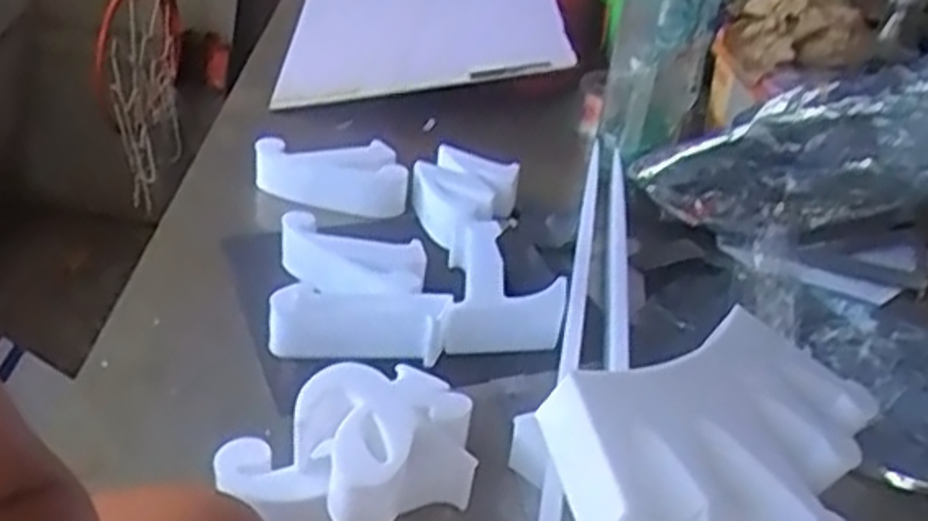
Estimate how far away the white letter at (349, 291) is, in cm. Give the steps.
Edges: (269, 298), (452, 298)
True size: about 13.7 cm
Size in the image = 452 - 269 = 183 px
Focal length: about 990 px
Depth = focal length * true size / size in the image = 990 * 13.7 / 183 = 74.1 cm
